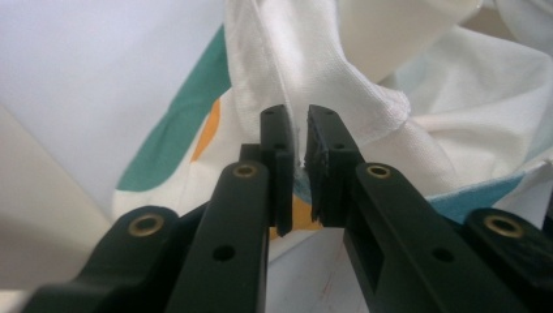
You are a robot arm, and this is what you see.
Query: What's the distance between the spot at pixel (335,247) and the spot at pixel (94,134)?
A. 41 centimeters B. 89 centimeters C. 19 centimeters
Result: C. 19 centimeters
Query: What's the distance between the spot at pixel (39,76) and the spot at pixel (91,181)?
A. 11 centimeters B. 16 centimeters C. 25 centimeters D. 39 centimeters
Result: A. 11 centimeters
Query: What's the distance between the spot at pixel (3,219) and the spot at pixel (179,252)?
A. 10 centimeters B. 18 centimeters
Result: B. 18 centimeters
